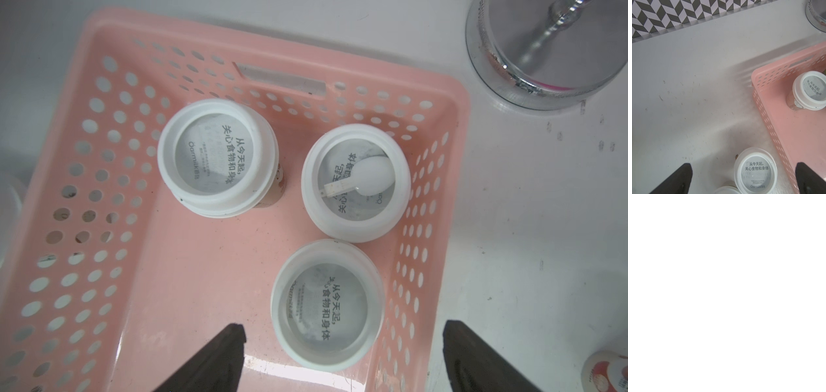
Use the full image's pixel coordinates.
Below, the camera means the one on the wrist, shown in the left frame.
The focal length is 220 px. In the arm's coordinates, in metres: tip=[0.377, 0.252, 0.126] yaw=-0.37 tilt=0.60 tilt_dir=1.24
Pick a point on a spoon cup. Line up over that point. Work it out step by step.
Spoon cup: at (356, 183)
Spot straight below the gripper: (336, 299)
Offset right in the picture ≈ 0.012 m
Offset up in the picture ≈ 0.069 m
Picture right, in the arm's axes = (cos(yaw), sin(yaw)) = (cos(-0.37), sin(-0.37)) = (0.932, -0.362)
Picture up, in the arm's axes = (-sin(yaw), cos(yaw)) = (0.362, 0.932)
Move = offset right × picture right + offset up × picture up = 0.012 × (0.932, -0.362) + 0.069 × (0.362, 0.932) = (0.036, 0.060) m
New position = tip + move = (0.377, 0.252) + (0.036, 0.060) = (0.413, 0.312) m
Length of the move = √(0.036² + 0.060²) = 0.070 m
Already lined up (within 0.02 m)? 0.070 ≥ 0.02, so no
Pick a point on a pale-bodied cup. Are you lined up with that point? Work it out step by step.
Pale-bodied cup: at (217, 158)
Spot straight below the gripper: (336, 299)
Offset right in the picture ≈ -0.077 m
Offset up in the picture ≈ 0.083 m
Picture right, in the arm's axes = (cos(yaw), sin(yaw)) = (cos(-0.37), sin(-0.37)) = (0.932, -0.362)
Picture up, in the arm's axes = (-sin(yaw), cos(yaw)) = (0.362, 0.932)
Move = offset right × picture right + offset up × picture up = -0.077 × (0.932, -0.362) + 0.083 × (0.362, 0.932) = (-0.042, 0.105) m
New position = tip + move = (0.377, 0.252) + (-0.042, 0.105) = (0.335, 0.357) m
Length of the move = √((-0.042)² + 0.105²) = 0.113 m
Lined up (within 0.02 m)? 0.113 ≥ 0.02, so no
